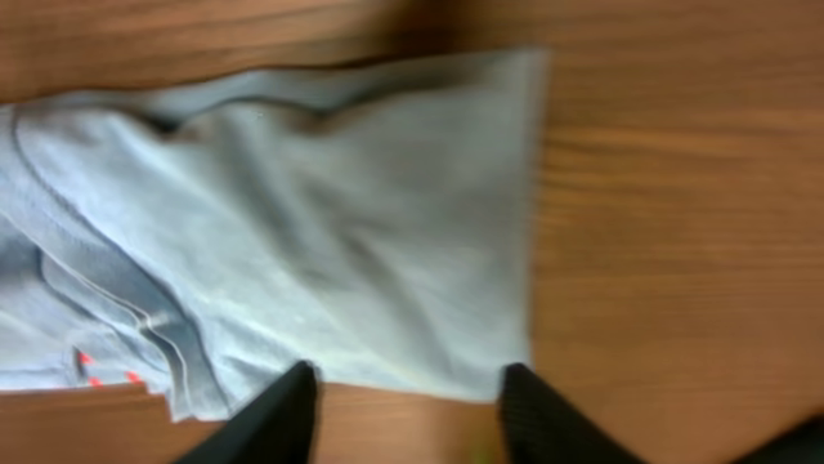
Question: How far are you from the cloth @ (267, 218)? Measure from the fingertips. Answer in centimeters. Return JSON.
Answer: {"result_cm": 12.3}

